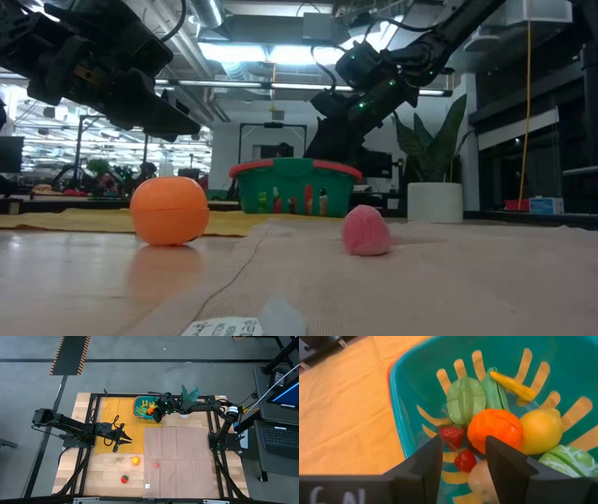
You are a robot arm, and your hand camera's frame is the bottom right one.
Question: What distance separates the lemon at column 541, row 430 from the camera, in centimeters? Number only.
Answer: 15.3

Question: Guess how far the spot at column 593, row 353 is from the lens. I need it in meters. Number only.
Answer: 0.118

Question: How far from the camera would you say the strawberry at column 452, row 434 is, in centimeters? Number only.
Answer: 19.4

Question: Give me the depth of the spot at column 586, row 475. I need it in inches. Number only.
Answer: 5.2

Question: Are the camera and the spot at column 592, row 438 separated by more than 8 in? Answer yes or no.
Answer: no

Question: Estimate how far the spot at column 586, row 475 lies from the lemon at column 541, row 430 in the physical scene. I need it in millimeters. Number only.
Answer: 49

